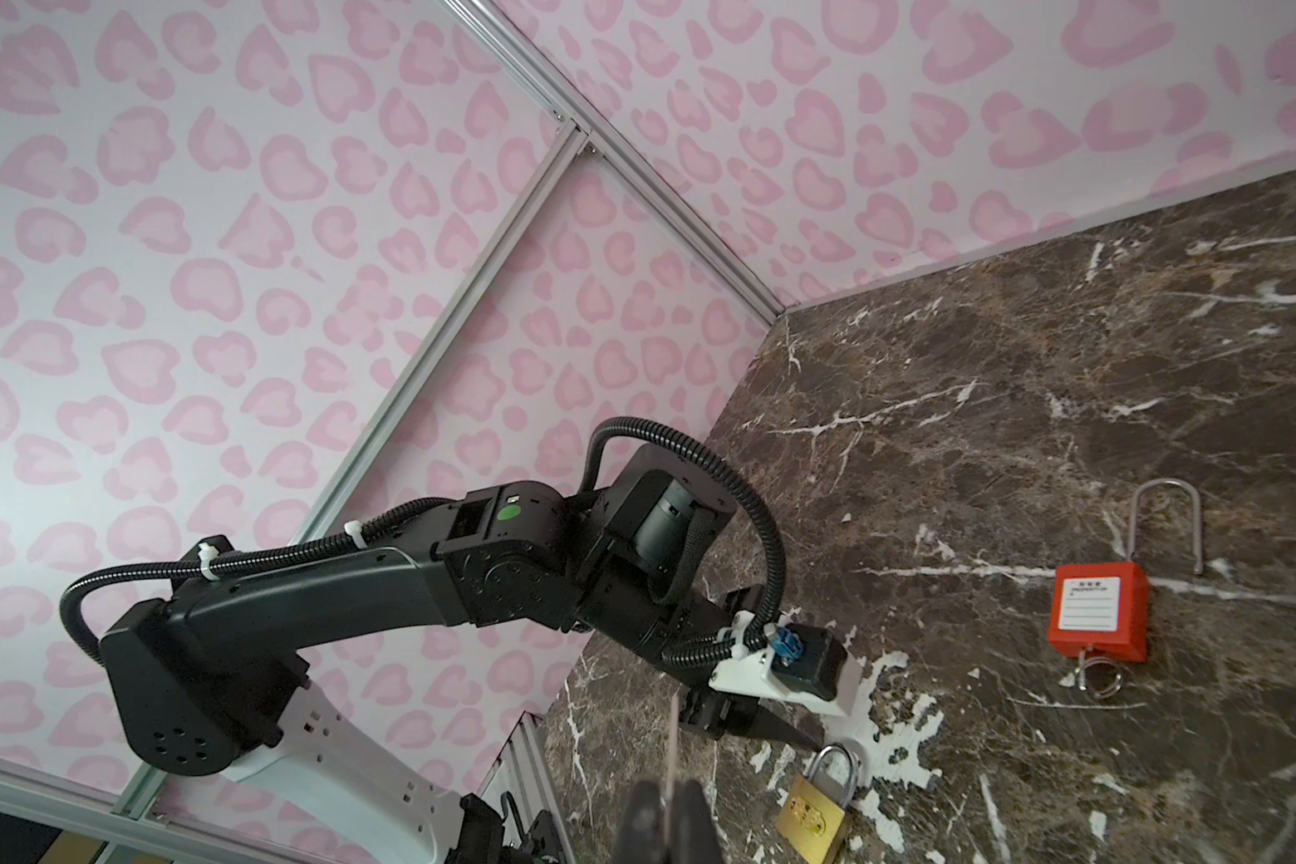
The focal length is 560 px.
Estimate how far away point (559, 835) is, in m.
0.626
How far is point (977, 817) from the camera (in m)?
0.314
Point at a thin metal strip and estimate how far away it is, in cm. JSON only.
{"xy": [619, 154], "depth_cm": 80.3}
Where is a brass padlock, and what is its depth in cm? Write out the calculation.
Pixel: (812, 818)
Endpoints: (790, 790), (845, 814)
Size in pixels = sqrt((845 - 790)**2 + (814 - 790)**2) = 60 px
Real size ~ 4.0 cm
Distance = focal length * real size / size in pixels = 560 * 4.0 / 60 = 37.3 cm
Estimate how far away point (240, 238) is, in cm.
67.8
